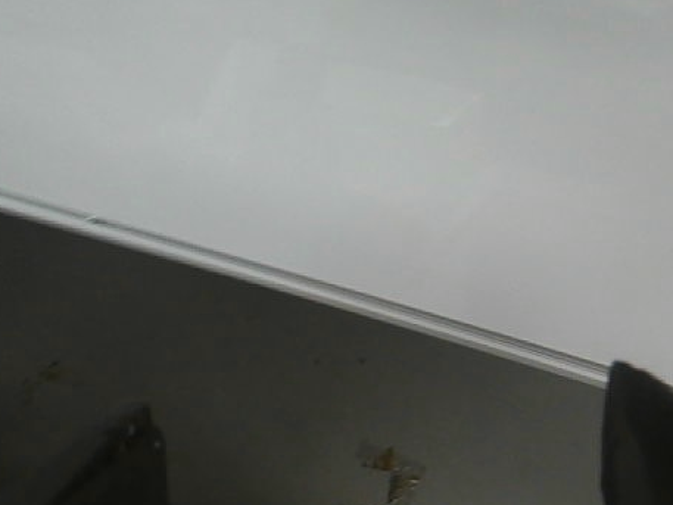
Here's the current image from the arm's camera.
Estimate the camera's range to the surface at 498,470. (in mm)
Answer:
Roughly 916 millimeters.
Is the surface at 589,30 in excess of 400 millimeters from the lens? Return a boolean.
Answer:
False
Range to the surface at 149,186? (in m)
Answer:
Roughly 0.424 meters.
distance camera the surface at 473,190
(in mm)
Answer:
Roughly 343 millimeters.
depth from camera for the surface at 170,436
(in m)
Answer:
Roughly 0.966 meters.
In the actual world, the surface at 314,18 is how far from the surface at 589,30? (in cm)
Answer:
Roughly 11.6 centimeters.
